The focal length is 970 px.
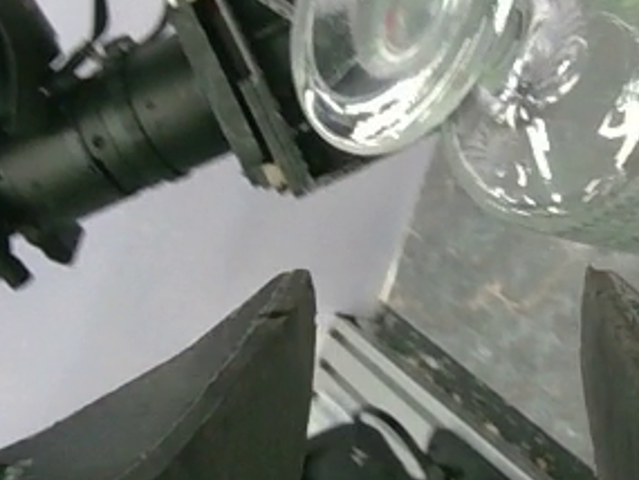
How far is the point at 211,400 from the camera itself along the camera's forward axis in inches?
3.81

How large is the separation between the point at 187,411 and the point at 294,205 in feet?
2.500

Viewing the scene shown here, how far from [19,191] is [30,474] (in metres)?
0.347

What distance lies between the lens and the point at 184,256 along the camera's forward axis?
831mm

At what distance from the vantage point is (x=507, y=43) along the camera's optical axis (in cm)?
15.3

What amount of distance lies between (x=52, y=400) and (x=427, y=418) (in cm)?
30.6

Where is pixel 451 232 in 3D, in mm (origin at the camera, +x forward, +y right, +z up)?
(752, 105, 6)

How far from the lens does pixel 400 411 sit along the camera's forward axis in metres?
0.762

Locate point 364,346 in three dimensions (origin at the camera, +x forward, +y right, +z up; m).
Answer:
(0.838, 0.041, -0.090)

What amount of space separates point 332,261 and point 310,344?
0.746 metres

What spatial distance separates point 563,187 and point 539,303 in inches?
18.54

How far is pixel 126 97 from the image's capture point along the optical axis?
392 millimetres

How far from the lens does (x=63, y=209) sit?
417 millimetres

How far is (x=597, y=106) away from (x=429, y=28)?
0.116 feet

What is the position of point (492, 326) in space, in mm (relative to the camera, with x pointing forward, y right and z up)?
(681, 124, -61)

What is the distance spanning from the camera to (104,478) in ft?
0.251

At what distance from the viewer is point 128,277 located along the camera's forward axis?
81.6 centimetres

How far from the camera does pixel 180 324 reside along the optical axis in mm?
844
